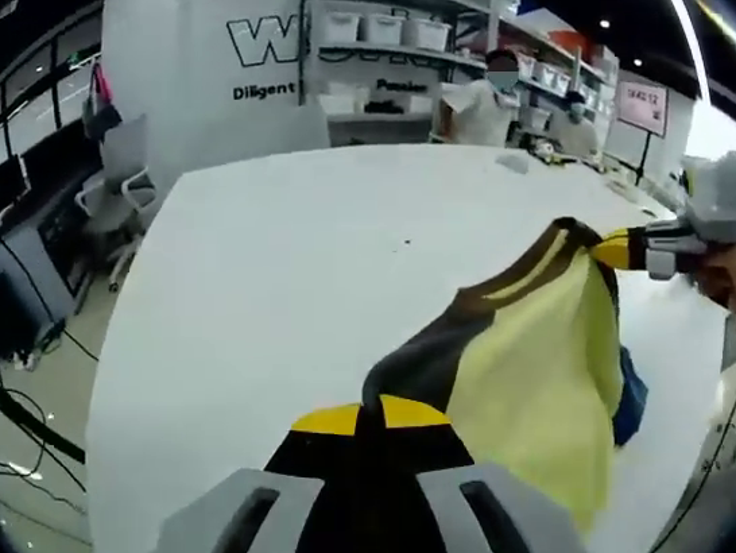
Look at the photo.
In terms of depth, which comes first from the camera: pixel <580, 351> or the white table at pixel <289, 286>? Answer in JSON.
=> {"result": "pixel <580, 351>"}
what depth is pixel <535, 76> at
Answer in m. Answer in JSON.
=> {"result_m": 2.113}
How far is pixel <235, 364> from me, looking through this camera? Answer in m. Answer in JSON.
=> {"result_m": 0.269}
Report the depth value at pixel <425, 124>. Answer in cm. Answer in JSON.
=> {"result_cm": 245.2}
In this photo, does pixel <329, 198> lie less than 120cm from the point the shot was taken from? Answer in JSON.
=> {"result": true}
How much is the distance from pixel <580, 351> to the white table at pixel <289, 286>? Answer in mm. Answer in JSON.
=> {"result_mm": 339}
